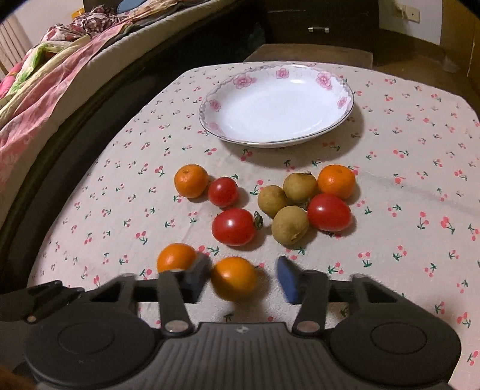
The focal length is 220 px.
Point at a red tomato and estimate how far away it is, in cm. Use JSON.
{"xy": [327, 213], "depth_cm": 16.1}
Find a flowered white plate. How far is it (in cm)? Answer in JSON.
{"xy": [275, 104], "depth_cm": 27.1}
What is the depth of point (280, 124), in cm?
24.9
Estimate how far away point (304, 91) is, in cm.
27.0
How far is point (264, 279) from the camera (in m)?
0.170
